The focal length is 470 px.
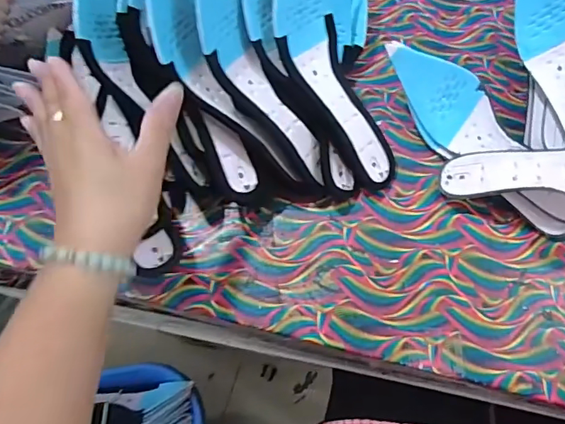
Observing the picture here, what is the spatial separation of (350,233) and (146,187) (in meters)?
0.19

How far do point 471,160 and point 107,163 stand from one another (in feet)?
1.04

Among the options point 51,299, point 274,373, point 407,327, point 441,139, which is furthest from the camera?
point 274,373

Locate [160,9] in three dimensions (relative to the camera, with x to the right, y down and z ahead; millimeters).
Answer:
(-94, -164, 391)

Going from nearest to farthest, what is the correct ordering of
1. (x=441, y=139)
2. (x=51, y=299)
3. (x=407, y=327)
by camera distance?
(x=51, y=299) < (x=407, y=327) < (x=441, y=139)

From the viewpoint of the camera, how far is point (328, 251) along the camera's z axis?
44.8 cm

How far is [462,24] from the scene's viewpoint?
52.5cm

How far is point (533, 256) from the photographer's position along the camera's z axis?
0.42m

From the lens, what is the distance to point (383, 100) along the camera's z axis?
50.0 cm

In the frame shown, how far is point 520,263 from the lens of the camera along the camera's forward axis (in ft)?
1.37

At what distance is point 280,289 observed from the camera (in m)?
0.44

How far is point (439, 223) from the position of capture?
1.456 ft

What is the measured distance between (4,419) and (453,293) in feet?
1.07

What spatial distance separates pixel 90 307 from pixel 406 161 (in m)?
0.30

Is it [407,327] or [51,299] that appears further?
[407,327]

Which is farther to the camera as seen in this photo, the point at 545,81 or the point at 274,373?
the point at 274,373

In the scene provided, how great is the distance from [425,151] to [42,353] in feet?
1.16

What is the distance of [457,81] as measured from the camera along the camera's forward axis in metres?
0.44

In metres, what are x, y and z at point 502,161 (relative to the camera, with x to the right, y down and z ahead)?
(0.211, -0.047, 0.418)

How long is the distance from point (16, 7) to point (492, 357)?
21.70 inches

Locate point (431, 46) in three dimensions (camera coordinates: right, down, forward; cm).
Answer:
(17.7, -19.5, 51.9)

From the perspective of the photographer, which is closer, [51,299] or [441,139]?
[51,299]

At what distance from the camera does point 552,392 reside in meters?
0.38
